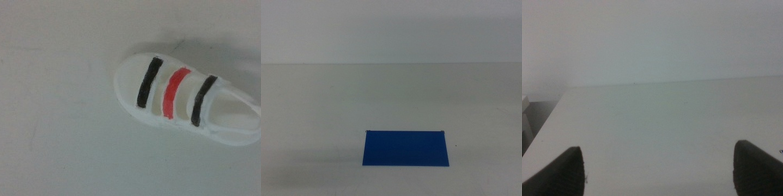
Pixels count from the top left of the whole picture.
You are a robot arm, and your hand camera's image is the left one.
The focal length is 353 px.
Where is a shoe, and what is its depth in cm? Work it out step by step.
Location: (187, 97)
Edges: (180, 128), (202, 73)
Apparent size = √((202 − 180)² + (128 − 73)²) = 59 px
Actual size ≈ 4.4 cm
Distance = focal length × actual size / apparent size = 353 × 4.4 / 59 = 26.3 cm
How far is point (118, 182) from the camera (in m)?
0.305
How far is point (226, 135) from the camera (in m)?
0.282
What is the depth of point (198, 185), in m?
0.309
